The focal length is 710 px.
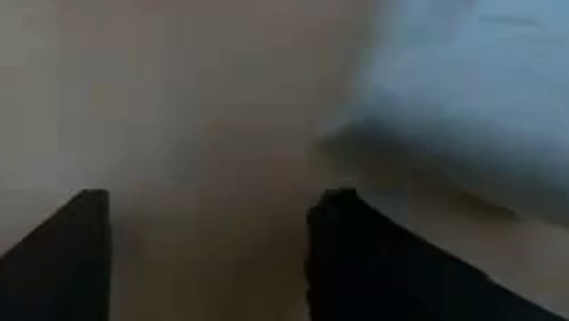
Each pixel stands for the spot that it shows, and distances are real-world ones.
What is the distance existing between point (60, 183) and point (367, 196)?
0.160ft

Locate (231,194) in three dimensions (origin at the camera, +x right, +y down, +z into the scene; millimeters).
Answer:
(-9, 5, 114)

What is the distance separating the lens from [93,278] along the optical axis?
81 millimetres

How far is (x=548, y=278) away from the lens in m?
0.118

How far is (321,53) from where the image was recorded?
0.117 metres

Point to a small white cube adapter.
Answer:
(545, 93)

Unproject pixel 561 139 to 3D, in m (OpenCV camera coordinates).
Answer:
(0.031, -0.003, 0.089)

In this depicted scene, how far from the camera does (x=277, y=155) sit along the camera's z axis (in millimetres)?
115

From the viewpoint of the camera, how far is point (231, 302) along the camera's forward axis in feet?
0.370

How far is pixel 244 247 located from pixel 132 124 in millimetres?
26

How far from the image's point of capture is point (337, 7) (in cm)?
11.8

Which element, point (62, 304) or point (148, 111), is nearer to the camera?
point (62, 304)

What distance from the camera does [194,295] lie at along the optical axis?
0.368 ft

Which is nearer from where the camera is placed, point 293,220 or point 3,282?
point 3,282

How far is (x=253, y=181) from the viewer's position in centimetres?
11.4
